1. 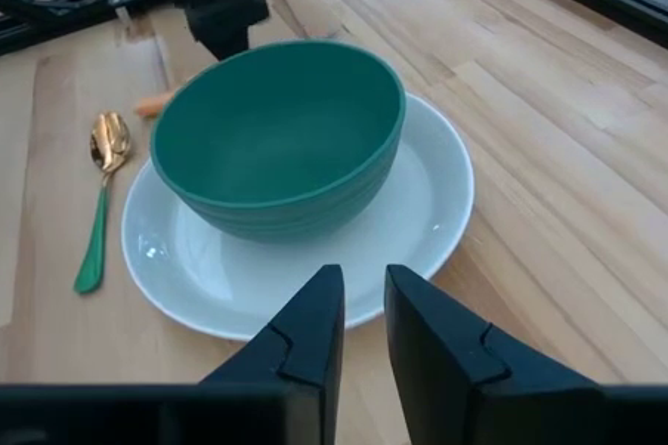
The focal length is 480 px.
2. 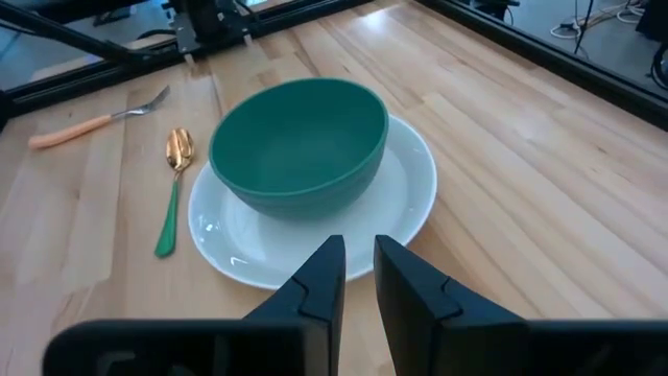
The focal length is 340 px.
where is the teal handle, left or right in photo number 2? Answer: left
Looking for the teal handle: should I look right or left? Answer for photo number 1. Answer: left
